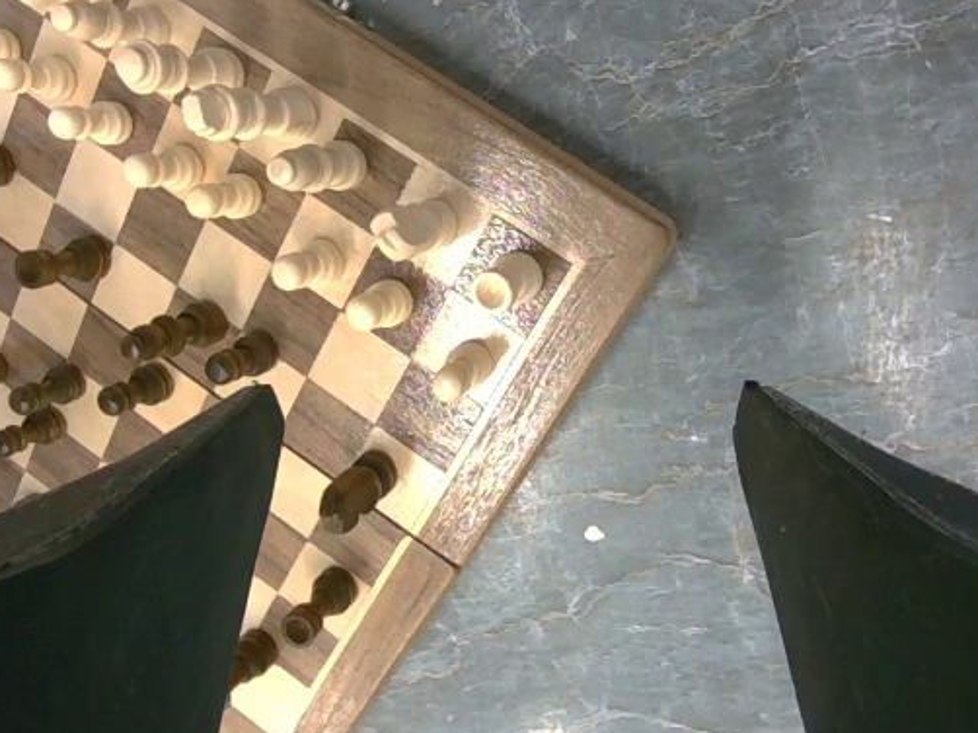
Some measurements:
Query: Can you tell me whether the board at pixel (449, 151) is more than 90 millimeters from the gripper's fingertips in a straight line?
Result: yes
Query: which way from the dark pawn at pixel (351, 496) is the gripper in the image, left or right?
Result: right
Query: In the image, to move the dark pawn to the board at pixel (449, 151), is the direction down or up?
Result: up
